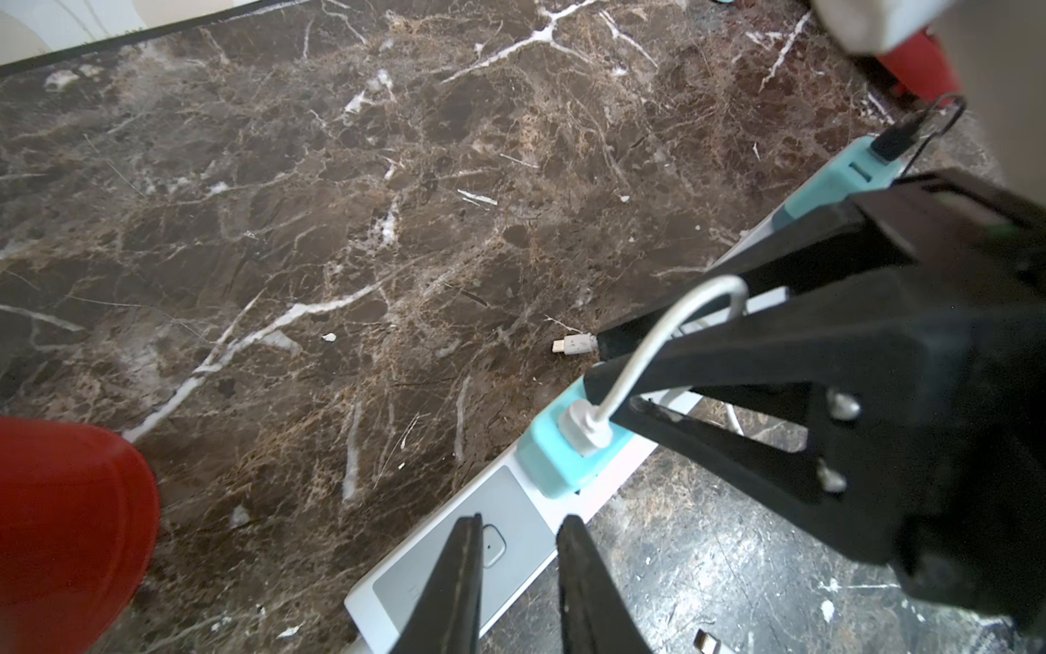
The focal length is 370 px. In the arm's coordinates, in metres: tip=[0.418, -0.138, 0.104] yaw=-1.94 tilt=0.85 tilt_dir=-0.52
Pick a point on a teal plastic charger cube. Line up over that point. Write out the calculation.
Teal plastic charger cube: pixel (557, 468)
Spot straight below the gripper: (494, 512)
Gap right in the picture ≈ 0.017 m
Gap up in the picture ≈ 0.015 m
Picture right, in the arm's axes = (cos(yaw), sin(yaw)) = (cos(-1.94), sin(-1.94)) = (-0.361, -0.933)
Picture up, in the arm's axes = (-sin(yaw), cos(yaw)) = (0.933, -0.361)
Move = gap right × picture right + gap up × picture up = 0.017 × (-0.361, -0.933) + 0.015 × (0.933, -0.361) = (0.008, -0.021) m
Target = tip + move = (0.418, -0.138) + (0.008, -0.021) = (0.426, -0.159) m
Distance to move = √(0.008² + (-0.021)²) = 0.022 m
Lined up before moving (within 0.02 m)? 0.022 ≥ 0.02, so no
